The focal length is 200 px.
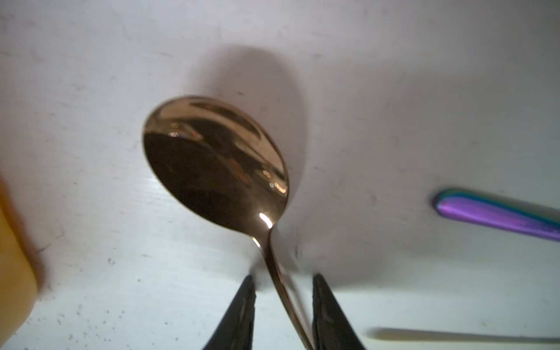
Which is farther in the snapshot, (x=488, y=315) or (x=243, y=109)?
(x=488, y=315)

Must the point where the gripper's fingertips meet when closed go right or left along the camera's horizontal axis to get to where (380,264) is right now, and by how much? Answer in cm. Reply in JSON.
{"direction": "right", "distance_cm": 4.3}

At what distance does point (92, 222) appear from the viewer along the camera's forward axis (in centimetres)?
8.2

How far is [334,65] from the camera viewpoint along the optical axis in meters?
0.056

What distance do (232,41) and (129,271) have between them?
4.13 inches

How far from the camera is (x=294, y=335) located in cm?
10.8

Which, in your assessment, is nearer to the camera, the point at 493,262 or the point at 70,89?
the point at 70,89

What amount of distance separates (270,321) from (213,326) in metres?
0.032

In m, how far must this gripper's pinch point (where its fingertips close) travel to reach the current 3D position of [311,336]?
0.038

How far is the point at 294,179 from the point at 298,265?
40 mm

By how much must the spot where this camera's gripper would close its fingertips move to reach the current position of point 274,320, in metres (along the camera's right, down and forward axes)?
(-0.003, 0.021, 0.009)

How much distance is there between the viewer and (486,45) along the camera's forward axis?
0.174ft

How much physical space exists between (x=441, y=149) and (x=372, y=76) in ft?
0.109

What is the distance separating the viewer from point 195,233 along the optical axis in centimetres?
8.3

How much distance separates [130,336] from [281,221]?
0.120m

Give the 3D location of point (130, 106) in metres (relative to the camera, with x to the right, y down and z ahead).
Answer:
(-0.047, -0.020, 0.062)

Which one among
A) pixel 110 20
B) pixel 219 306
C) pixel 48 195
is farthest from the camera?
pixel 219 306

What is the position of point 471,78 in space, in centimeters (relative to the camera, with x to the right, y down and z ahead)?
(5.5, -2.5, 5.6)

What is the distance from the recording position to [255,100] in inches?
2.39

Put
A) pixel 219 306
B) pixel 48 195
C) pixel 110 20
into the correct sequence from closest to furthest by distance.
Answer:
1. pixel 110 20
2. pixel 48 195
3. pixel 219 306

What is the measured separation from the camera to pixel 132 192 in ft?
0.245

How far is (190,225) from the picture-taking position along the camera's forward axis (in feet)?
0.267

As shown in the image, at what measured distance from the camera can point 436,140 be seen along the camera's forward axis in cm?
6.3

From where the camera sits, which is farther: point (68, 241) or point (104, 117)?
point (68, 241)

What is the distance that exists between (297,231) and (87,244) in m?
0.093

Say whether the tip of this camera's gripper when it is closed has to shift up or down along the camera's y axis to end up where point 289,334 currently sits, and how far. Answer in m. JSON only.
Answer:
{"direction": "down", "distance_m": 0.031}

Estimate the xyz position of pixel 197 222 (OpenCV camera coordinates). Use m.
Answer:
(-0.033, 0.019, 0.081)
